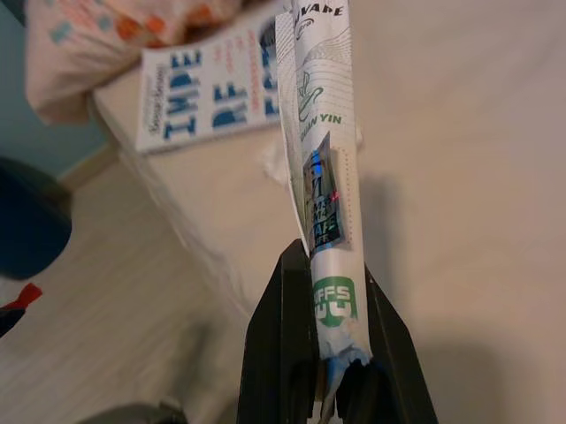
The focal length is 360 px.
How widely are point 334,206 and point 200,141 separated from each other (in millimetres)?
351

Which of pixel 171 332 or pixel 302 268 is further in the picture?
pixel 171 332

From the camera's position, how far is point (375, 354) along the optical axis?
0.066m

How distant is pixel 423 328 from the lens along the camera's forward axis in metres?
0.202

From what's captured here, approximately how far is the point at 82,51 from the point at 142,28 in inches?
3.78

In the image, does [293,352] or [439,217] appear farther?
[439,217]

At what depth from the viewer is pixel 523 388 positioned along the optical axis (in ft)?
0.559

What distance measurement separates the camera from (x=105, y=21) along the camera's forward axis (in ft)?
1.653

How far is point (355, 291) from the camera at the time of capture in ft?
0.226

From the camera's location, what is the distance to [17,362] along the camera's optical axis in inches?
34.67

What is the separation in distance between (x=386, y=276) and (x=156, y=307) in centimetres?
75.1

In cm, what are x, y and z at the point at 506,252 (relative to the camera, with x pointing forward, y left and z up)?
(21.8, -13.6, -2.8)

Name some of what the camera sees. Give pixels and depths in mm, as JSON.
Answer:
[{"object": "wrapper", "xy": [320, 177], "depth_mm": 80}]

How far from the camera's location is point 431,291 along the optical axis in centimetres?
21.5

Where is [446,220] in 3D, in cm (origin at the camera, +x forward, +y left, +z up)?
(24.4, -11.1, -0.9)

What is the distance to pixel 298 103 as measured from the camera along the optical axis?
98 mm

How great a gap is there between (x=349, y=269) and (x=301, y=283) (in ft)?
0.042

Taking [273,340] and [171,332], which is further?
[171,332]
